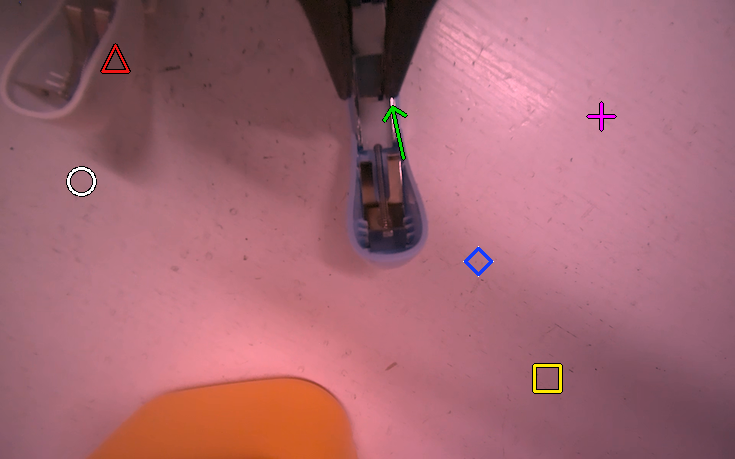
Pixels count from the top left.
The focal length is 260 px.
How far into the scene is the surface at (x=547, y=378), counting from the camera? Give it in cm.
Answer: 16.1 cm
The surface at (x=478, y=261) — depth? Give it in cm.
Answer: 14.2 cm
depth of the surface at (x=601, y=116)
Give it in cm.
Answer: 12.4 cm
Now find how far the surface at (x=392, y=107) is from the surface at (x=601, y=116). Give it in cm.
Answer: 10.2 cm
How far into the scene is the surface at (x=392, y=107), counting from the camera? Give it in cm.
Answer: 11.5 cm
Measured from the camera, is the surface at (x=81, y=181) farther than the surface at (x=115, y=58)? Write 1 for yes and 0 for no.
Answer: 1
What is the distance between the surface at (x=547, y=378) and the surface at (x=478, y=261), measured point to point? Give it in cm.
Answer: 8.9 cm
